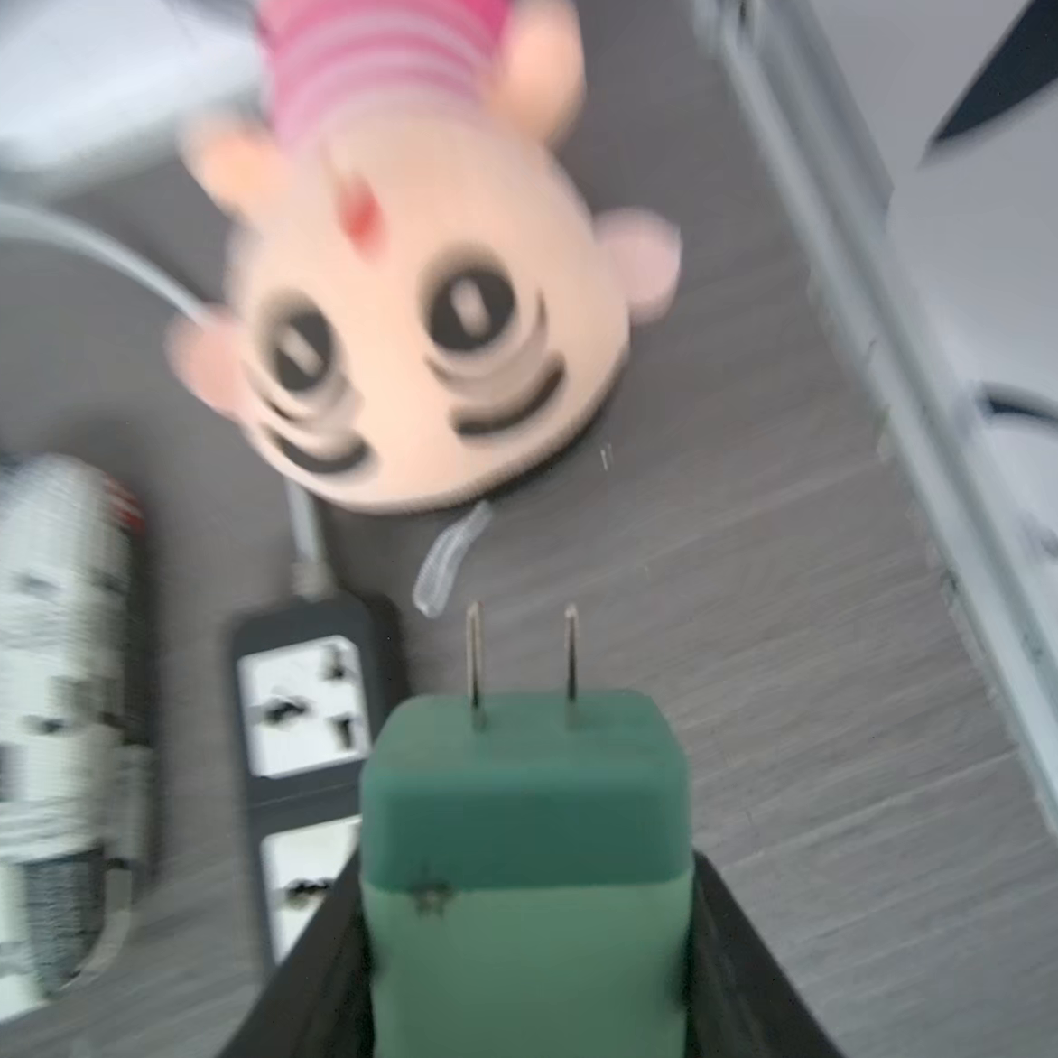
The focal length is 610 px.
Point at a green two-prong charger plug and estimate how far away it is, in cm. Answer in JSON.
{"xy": [527, 828], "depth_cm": 7.1}
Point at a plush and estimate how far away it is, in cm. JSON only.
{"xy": [412, 354], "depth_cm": 14.8}
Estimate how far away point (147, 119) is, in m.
0.268
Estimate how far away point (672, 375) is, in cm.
22.7
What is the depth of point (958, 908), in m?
0.193
